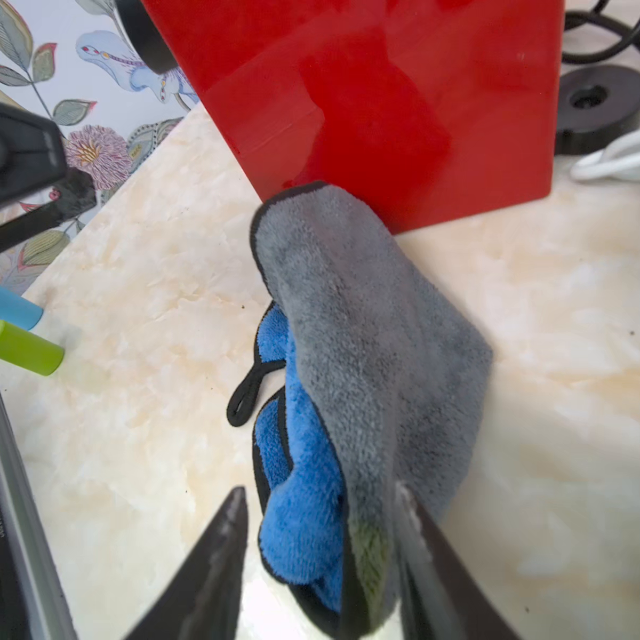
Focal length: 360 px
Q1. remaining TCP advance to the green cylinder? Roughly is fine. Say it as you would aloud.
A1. Two hundred fifteen millimetres

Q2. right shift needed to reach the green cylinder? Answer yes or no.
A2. No

